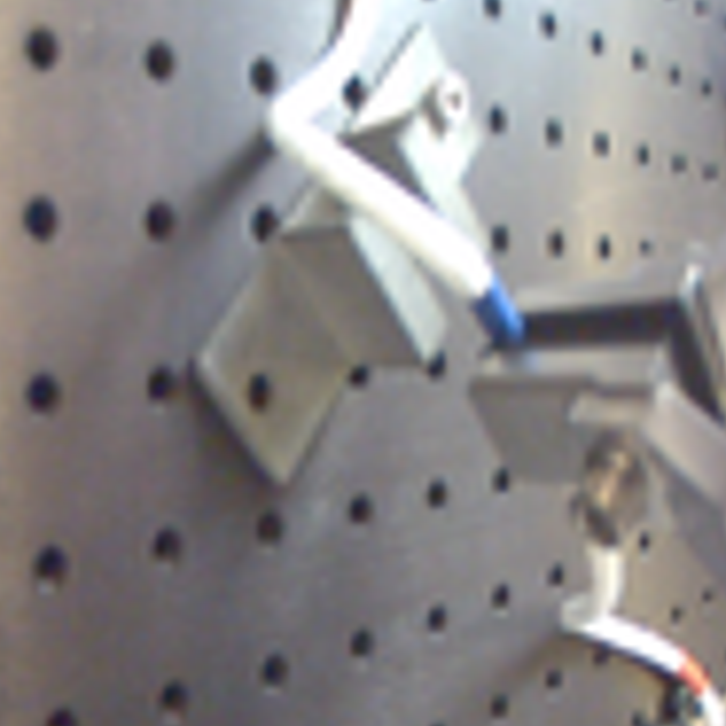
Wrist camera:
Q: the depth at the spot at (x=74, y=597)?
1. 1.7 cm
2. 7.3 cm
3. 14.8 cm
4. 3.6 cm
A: 3.
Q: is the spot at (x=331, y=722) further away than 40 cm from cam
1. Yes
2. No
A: 2.
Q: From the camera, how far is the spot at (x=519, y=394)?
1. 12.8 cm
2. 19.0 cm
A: 1.
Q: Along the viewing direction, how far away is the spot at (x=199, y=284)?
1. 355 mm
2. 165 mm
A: 2.
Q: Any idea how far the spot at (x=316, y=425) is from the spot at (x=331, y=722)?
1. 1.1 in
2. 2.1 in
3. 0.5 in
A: 2.
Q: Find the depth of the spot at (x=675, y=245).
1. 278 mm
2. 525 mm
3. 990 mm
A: 1.
